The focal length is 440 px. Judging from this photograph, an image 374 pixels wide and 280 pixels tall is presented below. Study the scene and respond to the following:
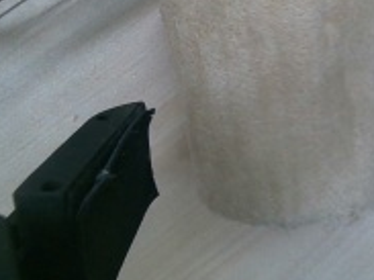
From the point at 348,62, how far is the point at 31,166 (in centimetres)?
11.4

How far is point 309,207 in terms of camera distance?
0.379 feet

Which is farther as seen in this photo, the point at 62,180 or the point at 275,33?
the point at 275,33

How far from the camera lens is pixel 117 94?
16.5 centimetres

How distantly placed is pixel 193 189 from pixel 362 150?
0.073 metres

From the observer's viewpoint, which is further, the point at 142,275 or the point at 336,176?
the point at 142,275

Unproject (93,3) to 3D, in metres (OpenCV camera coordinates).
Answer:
(-0.033, -0.049, 0.161)

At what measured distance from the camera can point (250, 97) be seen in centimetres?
11.3

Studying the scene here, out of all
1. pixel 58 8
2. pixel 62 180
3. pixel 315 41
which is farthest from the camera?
pixel 58 8

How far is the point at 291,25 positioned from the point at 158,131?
0.076 metres

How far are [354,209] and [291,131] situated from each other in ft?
0.099

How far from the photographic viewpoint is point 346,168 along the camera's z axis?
0.114m

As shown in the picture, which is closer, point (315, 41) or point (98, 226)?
point (98, 226)

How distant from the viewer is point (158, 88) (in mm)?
166

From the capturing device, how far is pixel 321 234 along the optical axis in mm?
176

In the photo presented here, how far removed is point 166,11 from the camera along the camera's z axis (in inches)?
4.94

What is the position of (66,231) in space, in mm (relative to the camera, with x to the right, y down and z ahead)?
(-17, 13, 70)

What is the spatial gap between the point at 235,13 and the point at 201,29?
1.1 centimetres

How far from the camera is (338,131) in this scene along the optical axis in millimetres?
112

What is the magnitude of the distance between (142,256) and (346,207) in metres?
0.084

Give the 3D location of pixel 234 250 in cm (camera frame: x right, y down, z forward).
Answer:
(1.9, 4.2, 17.4)

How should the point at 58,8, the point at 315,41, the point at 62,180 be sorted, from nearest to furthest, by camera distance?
the point at 62,180 → the point at 315,41 → the point at 58,8

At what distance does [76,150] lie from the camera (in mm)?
81
